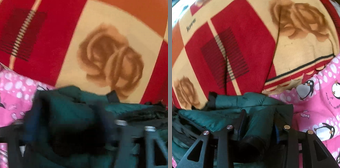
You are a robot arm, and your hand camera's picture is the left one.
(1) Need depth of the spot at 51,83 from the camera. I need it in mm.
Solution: 257
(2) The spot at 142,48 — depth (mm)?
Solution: 254
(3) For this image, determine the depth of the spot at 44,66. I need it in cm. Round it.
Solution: 24
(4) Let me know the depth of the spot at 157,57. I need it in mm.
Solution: 266
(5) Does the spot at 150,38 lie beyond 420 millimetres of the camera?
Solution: no
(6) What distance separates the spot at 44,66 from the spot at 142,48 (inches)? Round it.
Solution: 11
